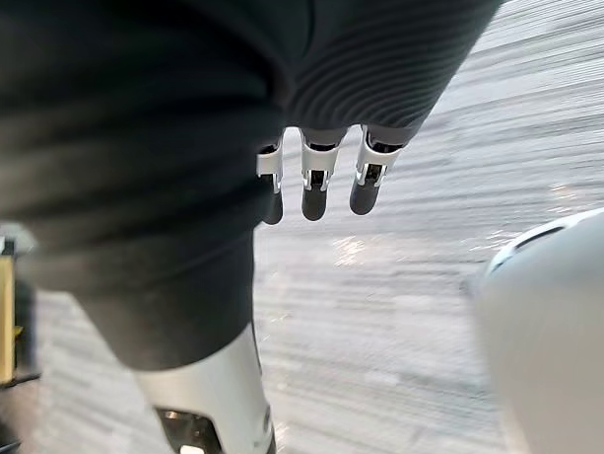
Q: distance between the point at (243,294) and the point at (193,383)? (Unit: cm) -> 2.0
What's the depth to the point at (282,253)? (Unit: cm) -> 72.7
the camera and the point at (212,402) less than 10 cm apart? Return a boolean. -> true
